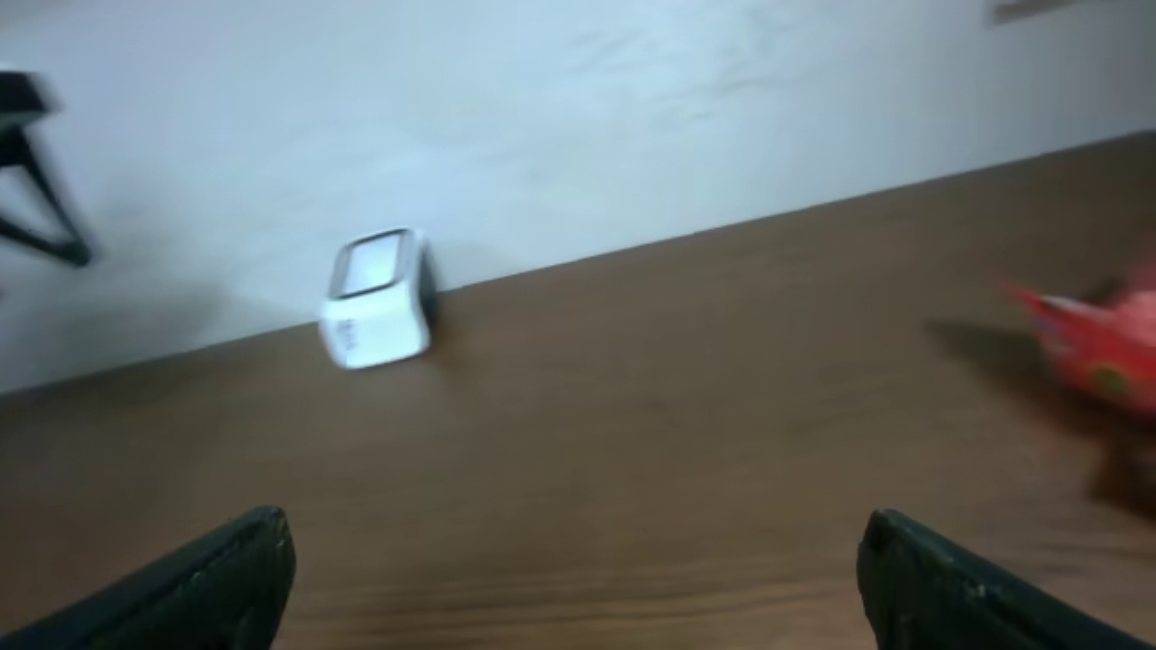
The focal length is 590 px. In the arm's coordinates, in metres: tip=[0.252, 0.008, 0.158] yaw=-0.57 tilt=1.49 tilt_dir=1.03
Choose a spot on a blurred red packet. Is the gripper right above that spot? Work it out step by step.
Blurred red packet: at (1093, 352)
Going straight down, the gripper lands: below the image
Offset right in the image ≈ 0.218 m
Offset up in the image ≈ 0.169 m
Image right, in the arm's axes = (cos(yaw), sin(yaw)) = (cos(-0.57), sin(-0.57)) = (0.842, -0.540)
Image up, in the arm's axes = (-sin(yaw), cos(yaw)) = (0.540, 0.842)
Move = offset right × image right + offset up × image up = 0.218 × (0.842, -0.540) + 0.169 × (0.540, 0.842) = (0.275, 0.025) m
Goal = tip + move = (0.252, 0.008) + (0.275, 0.025) = (0.527, 0.033) m
Distance to move = √(0.275² + 0.025²) = 0.276 m
Lined up (within 0.02 m)? 0.276 ≥ 0.02, so no
